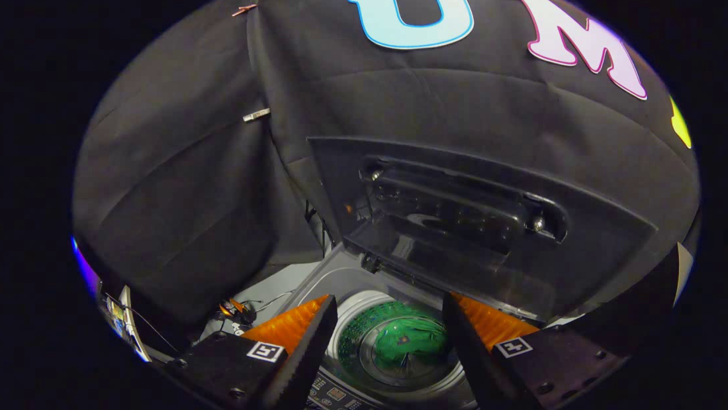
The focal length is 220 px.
Checking: how far is the washing machine located at [331, 276] from the surface at [276, 263]? Use centimeters. Roughly is fine.
98 centimetres
Tell me the distance from the viewpoint to the washing machine located at [331, 276]. Use centimeters. Roughly is fine.
32 centimetres
quick q: the surface at [378, 110] farther from cam than the surface at [294, 135]? Return a boolean.
false
Please estimate how far the surface at [254, 102] lies from the surface at [294, 135]. Use centimeters. Roughly is fine.
24 centimetres
The surface at [255, 118] is how far from the camera? Use centimeters. Roughly is fine.
69 centimetres
How much distance lies between the surface at [255, 118] and the surface at [310, 224], point to point? Use centimeters. Roughly is fine.
68 centimetres
checking depth order, the surface at [254, 102] or the surface at [276, 263] nearer the camera?
the surface at [254, 102]
Could you check if the surface at [412, 81] is closer to the camera than 24 centimetres? Return a boolean.
false
